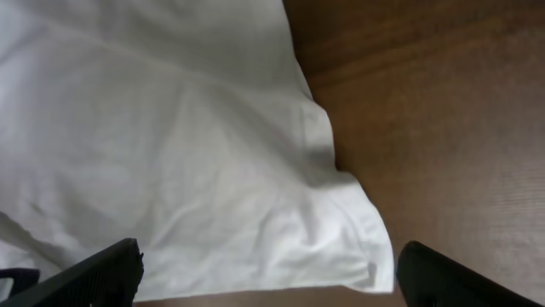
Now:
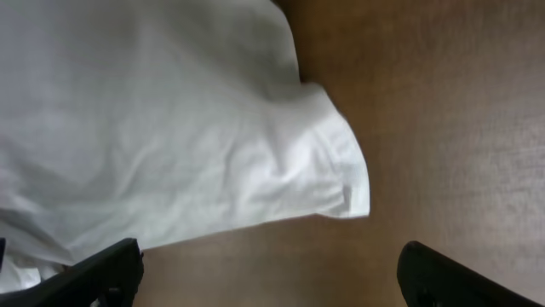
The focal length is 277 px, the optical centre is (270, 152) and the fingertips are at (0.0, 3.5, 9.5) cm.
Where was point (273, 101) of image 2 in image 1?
[310, 182]
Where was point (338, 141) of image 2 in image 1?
[367, 222]
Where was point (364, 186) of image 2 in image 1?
[389, 265]
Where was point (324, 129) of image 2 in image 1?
[354, 210]
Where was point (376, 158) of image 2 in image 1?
[401, 240]
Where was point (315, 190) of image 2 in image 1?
[341, 263]
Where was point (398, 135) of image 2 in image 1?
[423, 222]
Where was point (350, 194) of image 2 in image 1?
[375, 271]
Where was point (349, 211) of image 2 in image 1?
[373, 287]
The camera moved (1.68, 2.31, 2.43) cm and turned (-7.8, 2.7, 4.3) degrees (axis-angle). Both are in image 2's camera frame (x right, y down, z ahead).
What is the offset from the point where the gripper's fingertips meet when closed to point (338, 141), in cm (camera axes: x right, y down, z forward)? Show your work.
In image 1: (367, 222)
Lens distortion: small
With the camera's turn undone = (367, 222) rotated by (7.8, -2.7, -4.3) degrees = (354, 176)
Parallax in y = 176 - 141 = 35 px
Pixels from centre = 176 - 152 = 24 px
Depth = (focal length * move down - pixels from centre * move ahead) / parallax = (277 * 2.31 - 24 * 2.43) / 35 = (639.87 - 58.32) / 35 = 581.55 / 35 = 16.6 cm
Right of the camera = (x - centre x) * depth / focal length = (338 - 270) * 16.6 / 277 = 4.1 cm
Down from the camera = (y - centre y) * depth / focal length = (141 - 152) * 16.6 / 277 = -0.7 cm
Offset = (right, down, depth) - fingertips = (4.1, -0.7, 16.6) - (0.0, 3.5, 9.5) = (4.1, -4.2, 7.1) cm
If I closed now, would that point be between the fingertips? no
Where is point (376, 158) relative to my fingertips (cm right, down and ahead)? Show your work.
In image 1: (401, 240)
Lens distortion: small
With the camera's turn undone = (401, 240) rotated by (7.8, -2.7, -4.3) degrees = (386, 190)
Parallax in y = 190 - 158 = 32 px
Pixels from centre = 190 - 152 = 38 px
Depth = (focal length * move down - pixels from centre * move ahead) / parallax = (277 * 2.31 - 38 * 2.43) / 32 = (639.87 - 92.34) / 32 = 547.53 / 32 = 17.1 cm
Right of the camera = (x - centre x) * depth / focal length = (376 - 270) * 17.1 / 277 = 6.5 cm
Down from the camera = (y - centre y) * depth / focal length = (158 - 152) * 17.1 / 277 = 0.4 cm
Offset = (right, down, depth) - fingertips = (6.5, 0.4, 17.1) - (0.0, 3.5, 9.5) = (6.5, -3.1, 7.6) cm
If I closed now, would that point be between the fingertips? no
